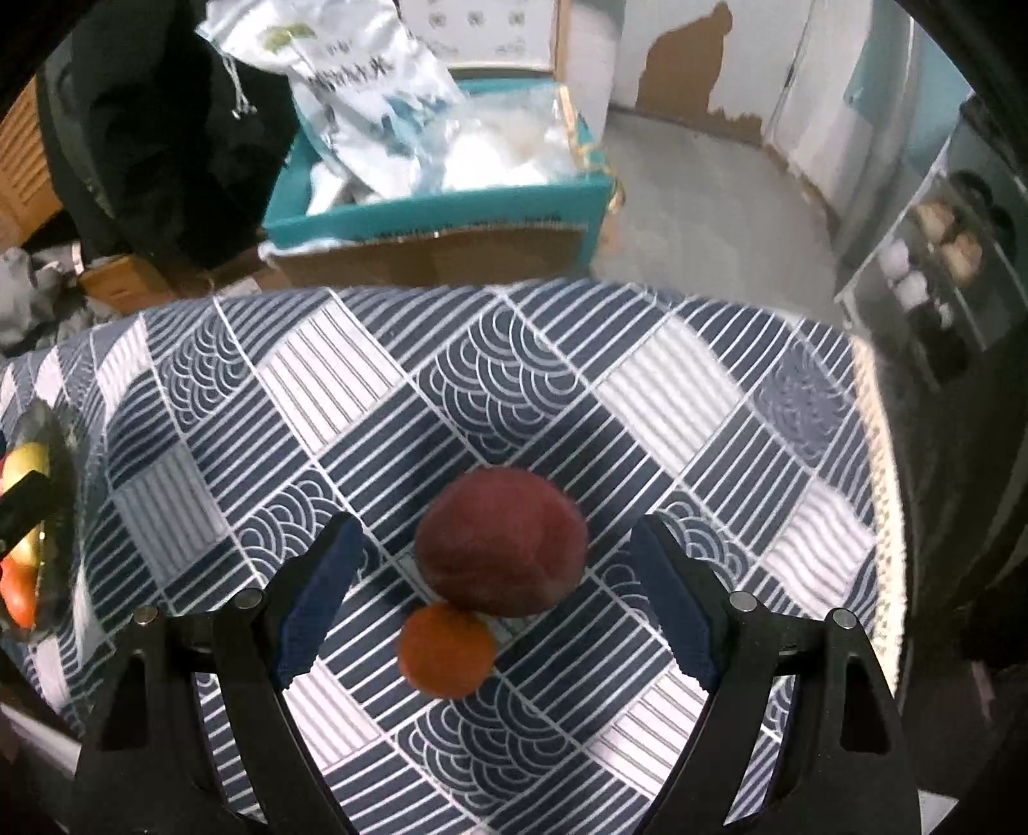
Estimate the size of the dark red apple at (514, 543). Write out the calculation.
True span ~ 7.0 cm
Opposite edges: (418, 526), (584, 556)
Apparent span = sqrt((584 - 418)**2 + (556 - 526)**2) = 169 px
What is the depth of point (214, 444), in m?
0.21
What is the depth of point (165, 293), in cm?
61.1
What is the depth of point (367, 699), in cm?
16.4
